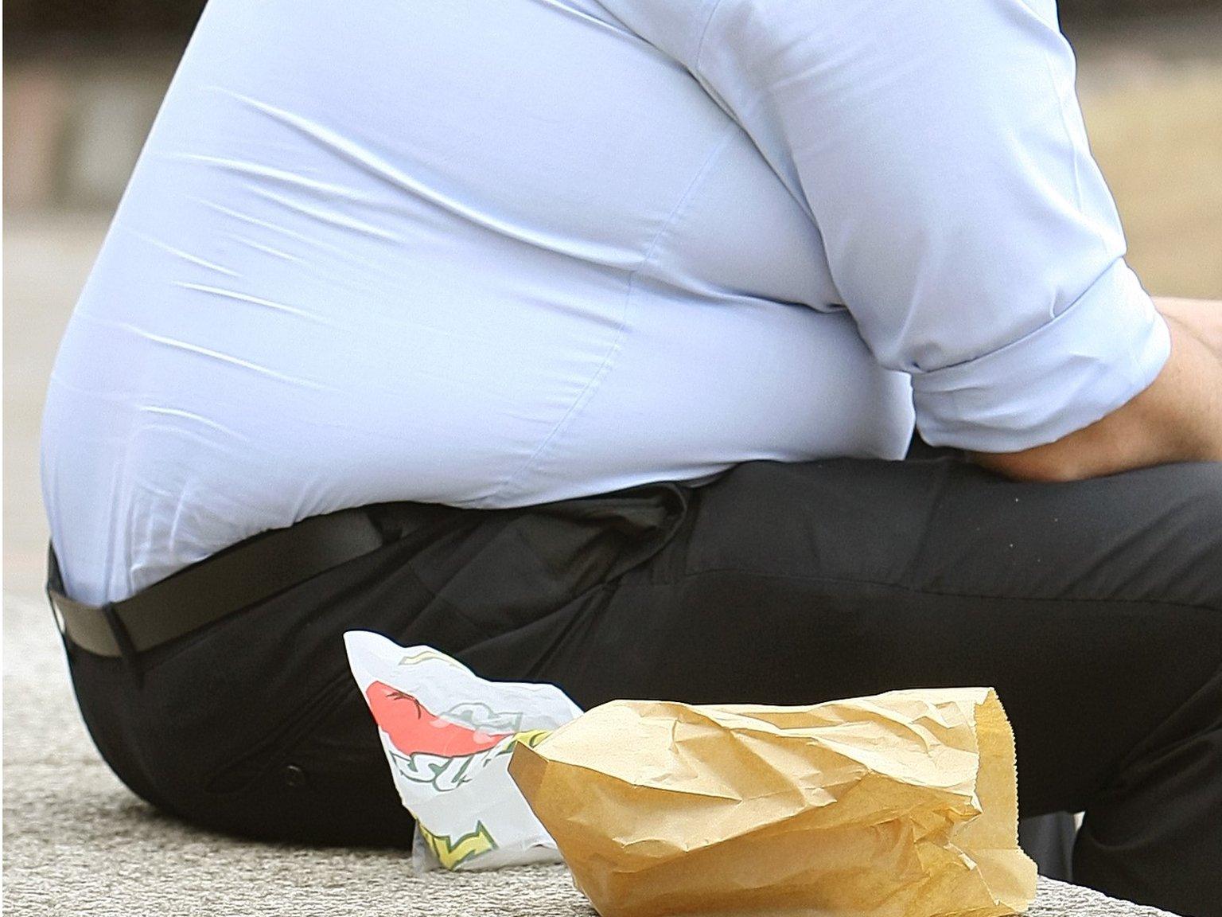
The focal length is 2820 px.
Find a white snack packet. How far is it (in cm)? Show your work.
Position in the image: (457, 751)
Opposite edges: (377, 634), (519, 862)
Size in the image = sqrt((519 - 377)**2 + (862 - 634)**2) = 269 px
Real size ~ 11.9 cm
Distance = focal length * real size / size in the image = 2820 * 11.9 / 269 = 124.8 cm
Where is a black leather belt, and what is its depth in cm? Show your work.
Position in the image: (215, 584)
Opposite edges: (62, 634), (379, 529)
Size in the image = sqrt((379 - 62)**2 + (634 - 529)**2) = 334 px
Real size ~ 15.0 cm
Distance = focal length * real size / size in the image = 2820 * 15.0 / 334 = 126.6 cm
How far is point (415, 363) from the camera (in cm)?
123.2
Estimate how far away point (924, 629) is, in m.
1.255
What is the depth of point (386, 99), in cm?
123.1
